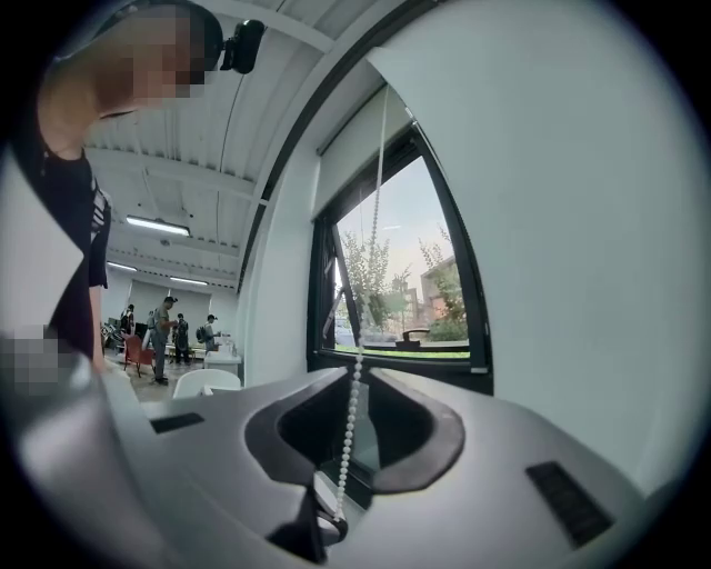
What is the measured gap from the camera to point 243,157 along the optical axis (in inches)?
53.74

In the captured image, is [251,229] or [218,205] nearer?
[218,205]

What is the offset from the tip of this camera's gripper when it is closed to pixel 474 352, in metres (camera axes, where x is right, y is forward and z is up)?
(0.236, 0.170, -0.079)

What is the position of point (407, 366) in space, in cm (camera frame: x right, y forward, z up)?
(12.6, 39.6, -20.6)

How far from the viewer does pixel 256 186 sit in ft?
5.163

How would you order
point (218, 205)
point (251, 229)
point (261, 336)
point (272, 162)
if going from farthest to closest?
point (251, 229)
point (218, 205)
point (272, 162)
point (261, 336)

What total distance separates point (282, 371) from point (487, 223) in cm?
88.3

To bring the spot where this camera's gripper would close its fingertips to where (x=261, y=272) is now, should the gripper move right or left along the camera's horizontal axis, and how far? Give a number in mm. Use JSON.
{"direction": "left", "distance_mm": 448}

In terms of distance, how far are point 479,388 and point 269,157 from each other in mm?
2057

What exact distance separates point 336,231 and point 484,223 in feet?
2.730

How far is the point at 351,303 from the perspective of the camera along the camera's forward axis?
3.041 feet

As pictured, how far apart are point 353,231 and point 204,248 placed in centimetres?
371.4

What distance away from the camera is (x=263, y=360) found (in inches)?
25.28

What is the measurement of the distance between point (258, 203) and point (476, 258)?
240.2cm

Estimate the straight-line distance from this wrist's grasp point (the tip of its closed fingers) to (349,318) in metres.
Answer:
0.846

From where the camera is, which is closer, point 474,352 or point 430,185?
point 474,352

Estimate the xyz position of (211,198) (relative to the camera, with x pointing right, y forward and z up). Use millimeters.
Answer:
(-2113, 1790, 1264)

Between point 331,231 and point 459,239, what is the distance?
0.790 meters

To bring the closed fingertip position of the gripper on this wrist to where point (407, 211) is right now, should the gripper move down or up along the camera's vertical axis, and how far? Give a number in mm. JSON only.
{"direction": "up", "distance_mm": 362}

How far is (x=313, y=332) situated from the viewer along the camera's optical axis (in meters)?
0.788

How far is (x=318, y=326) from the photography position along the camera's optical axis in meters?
0.796

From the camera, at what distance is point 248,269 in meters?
3.363

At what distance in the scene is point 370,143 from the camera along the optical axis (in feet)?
2.090

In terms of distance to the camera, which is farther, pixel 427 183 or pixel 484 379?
pixel 427 183

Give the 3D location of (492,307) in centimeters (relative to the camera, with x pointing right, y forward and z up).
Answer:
(23.3, 24.3, -3.7)

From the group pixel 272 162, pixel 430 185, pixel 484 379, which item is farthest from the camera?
pixel 272 162

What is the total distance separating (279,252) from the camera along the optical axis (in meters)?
0.798
